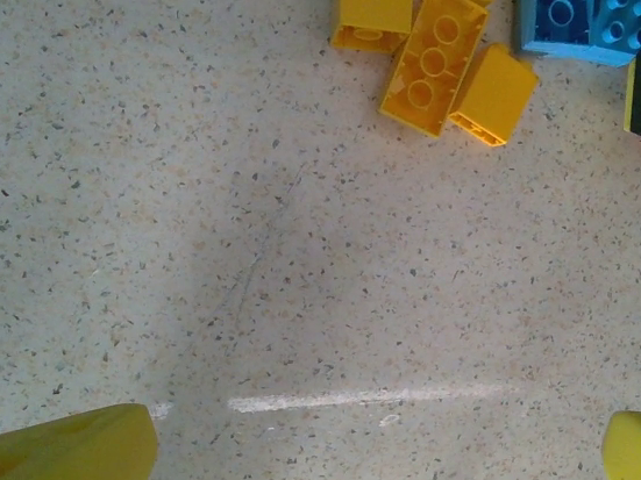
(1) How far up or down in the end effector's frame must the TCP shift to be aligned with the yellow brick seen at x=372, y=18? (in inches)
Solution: Up: 3.2 in.
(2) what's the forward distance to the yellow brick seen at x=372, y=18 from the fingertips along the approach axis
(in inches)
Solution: Roughly 5.9 in.
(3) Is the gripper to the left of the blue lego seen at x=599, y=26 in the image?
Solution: Yes.
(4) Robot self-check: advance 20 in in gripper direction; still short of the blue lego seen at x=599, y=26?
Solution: No.
